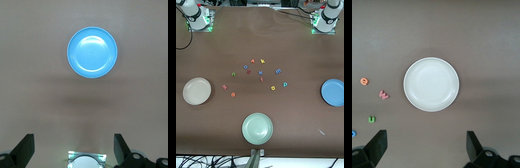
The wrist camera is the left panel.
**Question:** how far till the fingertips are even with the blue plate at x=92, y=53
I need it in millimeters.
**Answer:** 403 mm

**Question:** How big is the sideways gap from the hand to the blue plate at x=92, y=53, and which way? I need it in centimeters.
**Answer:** 4.7 cm to the right

